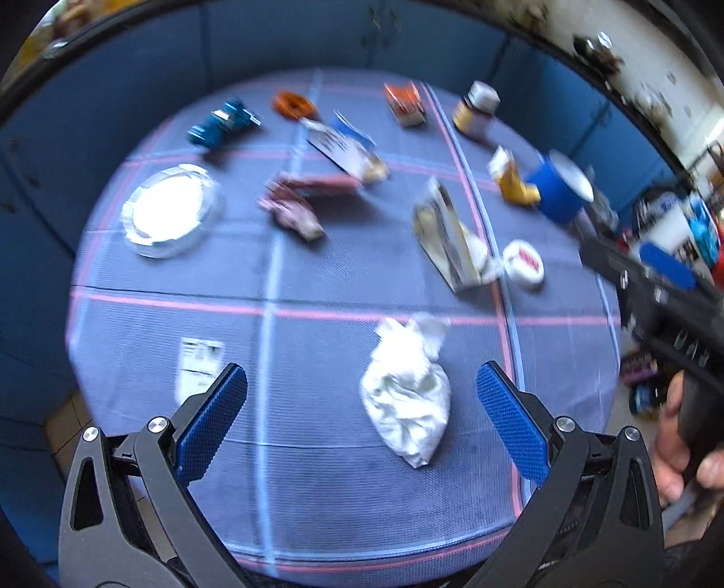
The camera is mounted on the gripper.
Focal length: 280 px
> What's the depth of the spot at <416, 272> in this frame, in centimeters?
Approx. 19.1 centimeters.
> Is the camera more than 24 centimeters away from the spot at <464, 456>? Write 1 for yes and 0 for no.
0
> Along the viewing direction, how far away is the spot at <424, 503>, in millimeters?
Approx. 127 millimeters.
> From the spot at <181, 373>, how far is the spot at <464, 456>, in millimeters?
Approx. 179 millimeters.
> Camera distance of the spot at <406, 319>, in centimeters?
Approx. 17.5 centimeters.
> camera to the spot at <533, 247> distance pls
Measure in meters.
Approx. 0.228 meters.
